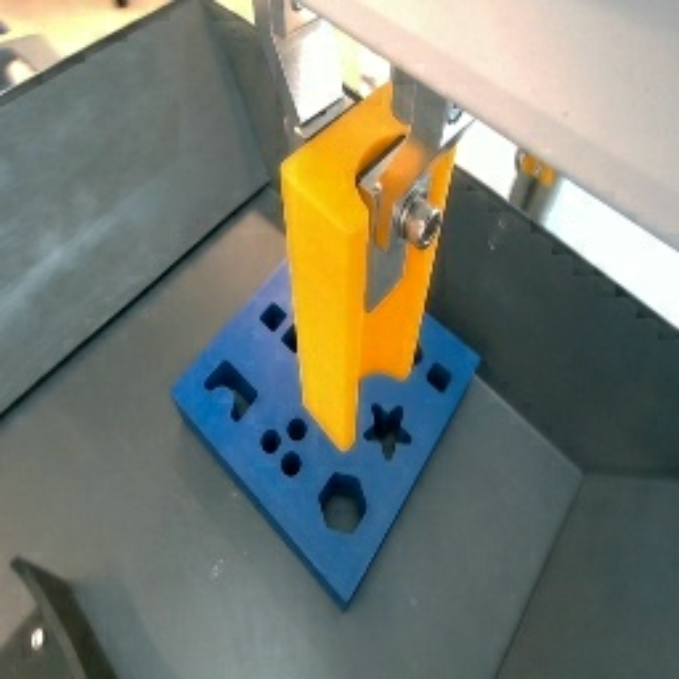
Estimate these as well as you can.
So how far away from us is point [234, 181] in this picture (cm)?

Approx. 57.9 centimeters

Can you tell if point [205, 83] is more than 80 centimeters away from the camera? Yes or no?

No

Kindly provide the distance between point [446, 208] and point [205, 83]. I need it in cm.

Approx. 35.3 centimeters

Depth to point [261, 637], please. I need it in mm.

Approx. 367 millimeters

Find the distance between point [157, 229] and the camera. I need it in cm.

Approx. 52.5 centimeters

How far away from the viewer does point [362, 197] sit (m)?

Approx. 0.120 meters

